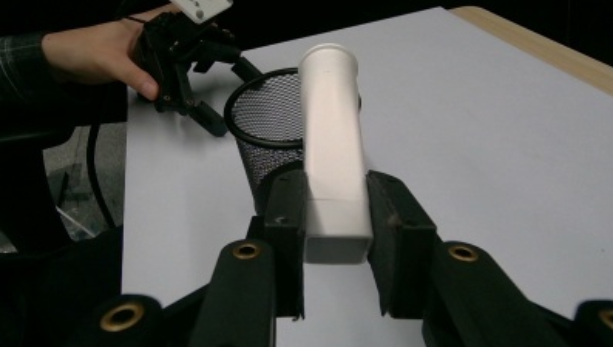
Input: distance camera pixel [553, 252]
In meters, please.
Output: ~0.239 m
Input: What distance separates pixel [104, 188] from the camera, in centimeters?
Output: ~119.6 cm
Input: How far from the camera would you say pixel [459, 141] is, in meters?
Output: ~0.325 m
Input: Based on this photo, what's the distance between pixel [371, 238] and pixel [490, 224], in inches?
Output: ~8.3 in
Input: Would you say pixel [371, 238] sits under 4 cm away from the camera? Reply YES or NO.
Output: NO
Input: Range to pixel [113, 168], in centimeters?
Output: ~126.6 cm
